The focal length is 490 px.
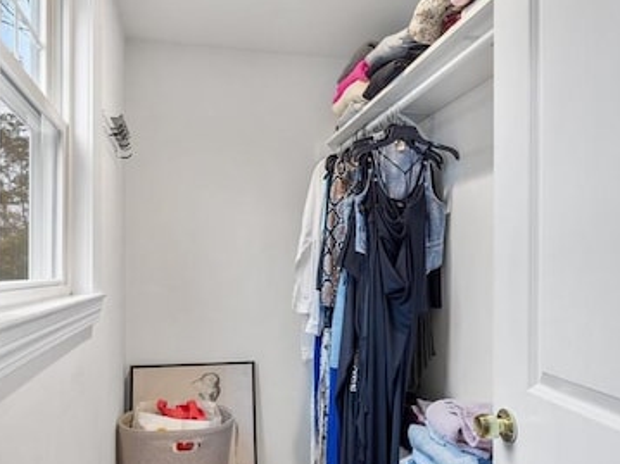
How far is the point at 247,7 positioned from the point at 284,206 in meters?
0.96

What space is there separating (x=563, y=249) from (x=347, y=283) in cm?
108

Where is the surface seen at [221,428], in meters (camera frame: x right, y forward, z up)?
(-0.38, 1.98, -0.84)

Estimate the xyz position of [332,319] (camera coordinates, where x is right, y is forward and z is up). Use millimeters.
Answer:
(90, 2052, -381)

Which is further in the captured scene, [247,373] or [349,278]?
[247,373]

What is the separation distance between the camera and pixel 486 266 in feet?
5.69

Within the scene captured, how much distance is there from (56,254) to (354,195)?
1089mm

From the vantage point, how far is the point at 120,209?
2.20 m

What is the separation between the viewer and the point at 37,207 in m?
1.31

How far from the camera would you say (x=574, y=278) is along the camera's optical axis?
0.81 meters

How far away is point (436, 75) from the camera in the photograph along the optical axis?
168 cm

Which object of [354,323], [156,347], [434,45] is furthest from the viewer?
[156,347]

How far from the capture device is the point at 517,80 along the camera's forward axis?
39.0 inches

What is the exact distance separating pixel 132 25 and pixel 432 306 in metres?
1.91

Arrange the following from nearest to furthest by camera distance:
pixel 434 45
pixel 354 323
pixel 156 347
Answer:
1. pixel 434 45
2. pixel 354 323
3. pixel 156 347

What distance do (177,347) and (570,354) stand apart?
204cm

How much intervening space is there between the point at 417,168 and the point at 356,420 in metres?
0.97

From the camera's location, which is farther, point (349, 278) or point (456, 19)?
point (349, 278)

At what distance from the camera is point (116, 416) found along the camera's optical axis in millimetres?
2009

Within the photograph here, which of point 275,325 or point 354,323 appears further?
point 275,325

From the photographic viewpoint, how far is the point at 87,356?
136 cm

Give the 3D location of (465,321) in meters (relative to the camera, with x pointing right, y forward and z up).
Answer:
(0.57, 1.82, -0.34)

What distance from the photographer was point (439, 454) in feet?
4.71
